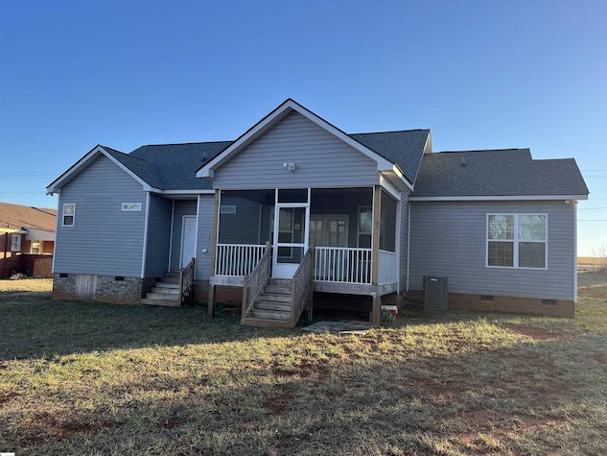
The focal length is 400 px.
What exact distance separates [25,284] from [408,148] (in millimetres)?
19218

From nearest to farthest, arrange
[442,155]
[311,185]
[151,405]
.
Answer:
[151,405] → [311,185] → [442,155]

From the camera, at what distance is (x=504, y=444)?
138 inches

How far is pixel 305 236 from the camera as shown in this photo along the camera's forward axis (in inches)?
396

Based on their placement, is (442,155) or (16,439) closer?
(16,439)

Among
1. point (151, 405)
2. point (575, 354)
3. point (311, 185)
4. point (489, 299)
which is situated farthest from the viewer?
point (489, 299)

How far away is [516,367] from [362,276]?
14.0 feet

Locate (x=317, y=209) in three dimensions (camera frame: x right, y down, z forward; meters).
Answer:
(0.50, -0.63, 13.74)

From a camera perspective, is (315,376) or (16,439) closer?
(16,439)

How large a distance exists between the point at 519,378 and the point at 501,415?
5.18ft

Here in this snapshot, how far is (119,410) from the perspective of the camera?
4.16m

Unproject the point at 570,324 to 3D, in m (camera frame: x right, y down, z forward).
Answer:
(6.67, 2.42, 9.97)

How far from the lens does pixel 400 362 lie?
6257 mm

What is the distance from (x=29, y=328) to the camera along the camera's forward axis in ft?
28.5

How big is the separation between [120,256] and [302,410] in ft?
36.4

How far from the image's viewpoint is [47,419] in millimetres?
3931

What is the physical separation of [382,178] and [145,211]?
815cm

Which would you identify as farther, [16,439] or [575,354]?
[575,354]

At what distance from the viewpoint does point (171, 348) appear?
696 centimetres

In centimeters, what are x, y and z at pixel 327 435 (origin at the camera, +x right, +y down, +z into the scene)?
(22, 190, 366)

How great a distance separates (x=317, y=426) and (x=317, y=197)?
8.94 metres

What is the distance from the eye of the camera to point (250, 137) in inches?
414

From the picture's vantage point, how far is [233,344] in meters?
7.36
